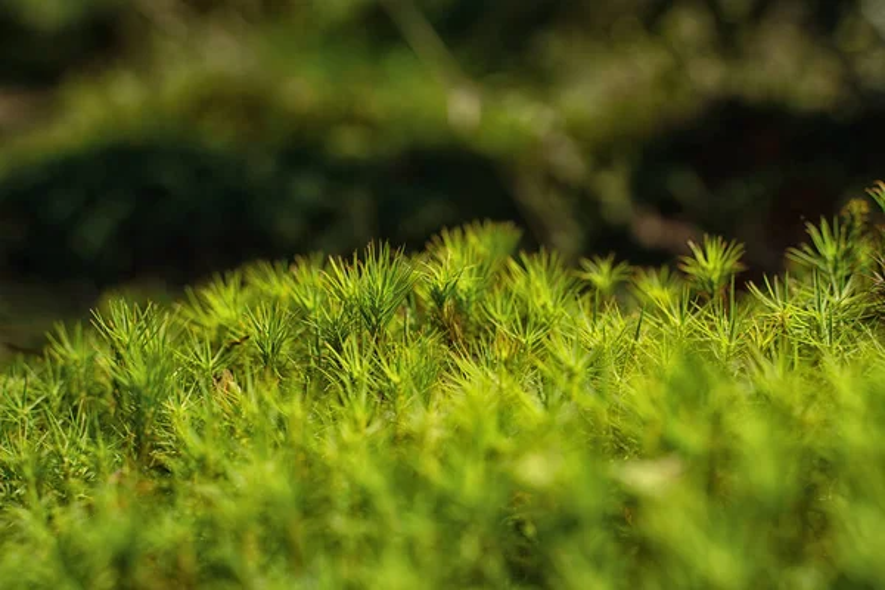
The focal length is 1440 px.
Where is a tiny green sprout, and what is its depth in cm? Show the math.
Location: (829, 251)
Edges: (789, 248), (859, 261)
Size in pixels = √((859 - 789)² + (261 - 248)²) = 71 px
Physical size ≈ 1.5 cm
Distance from the camera = focal length · physical size / size in pixels = 1440 · 1.5 / 71 = 30.4 cm
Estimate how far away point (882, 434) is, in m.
0.235
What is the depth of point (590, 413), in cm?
26.0
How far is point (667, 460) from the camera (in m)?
0.244
